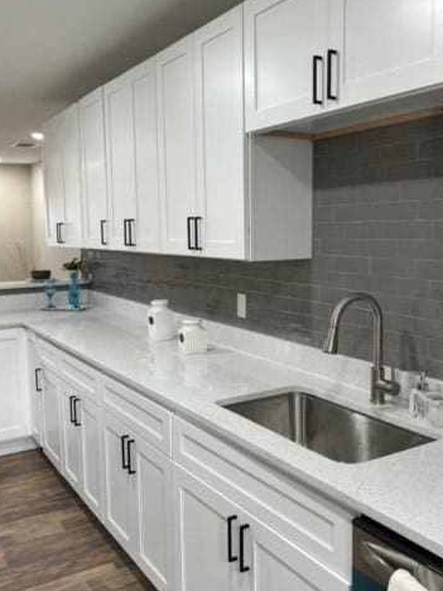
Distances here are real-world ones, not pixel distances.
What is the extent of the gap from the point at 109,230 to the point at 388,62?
2221mm

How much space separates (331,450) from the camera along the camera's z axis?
2.05 metres

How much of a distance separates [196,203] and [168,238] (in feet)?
1.06

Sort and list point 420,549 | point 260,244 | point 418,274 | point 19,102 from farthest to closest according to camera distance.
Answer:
point 19,102 > point 260,244 > point 418,274 > point 420,549

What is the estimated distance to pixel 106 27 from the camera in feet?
9.41

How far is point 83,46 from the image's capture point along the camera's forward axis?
3.15 m

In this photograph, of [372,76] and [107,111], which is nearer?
[372,76]

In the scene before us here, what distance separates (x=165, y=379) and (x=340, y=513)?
3.69 ft

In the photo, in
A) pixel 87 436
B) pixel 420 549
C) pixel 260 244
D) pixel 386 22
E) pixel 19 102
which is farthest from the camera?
pixel 19 102

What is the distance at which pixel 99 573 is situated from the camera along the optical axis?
2.62m

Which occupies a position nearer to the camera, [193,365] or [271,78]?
[271,78]

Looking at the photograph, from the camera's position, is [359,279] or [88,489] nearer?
[359,279]

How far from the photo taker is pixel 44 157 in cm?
440

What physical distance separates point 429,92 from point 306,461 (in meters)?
0.99

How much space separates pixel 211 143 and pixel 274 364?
0.98m

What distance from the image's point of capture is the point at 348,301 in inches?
71.2

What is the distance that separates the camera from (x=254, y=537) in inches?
65.3

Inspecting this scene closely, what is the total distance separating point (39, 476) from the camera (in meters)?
3.73

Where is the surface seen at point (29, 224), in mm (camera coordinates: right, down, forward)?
(-2950, -1100, 9106)

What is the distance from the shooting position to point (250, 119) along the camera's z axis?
2.09 metres

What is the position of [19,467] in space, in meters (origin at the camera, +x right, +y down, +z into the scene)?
(-1.32, 1.13, 3.89)

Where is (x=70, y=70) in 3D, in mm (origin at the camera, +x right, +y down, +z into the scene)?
(-931, -1388, 3618)

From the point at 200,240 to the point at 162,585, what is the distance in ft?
4.48
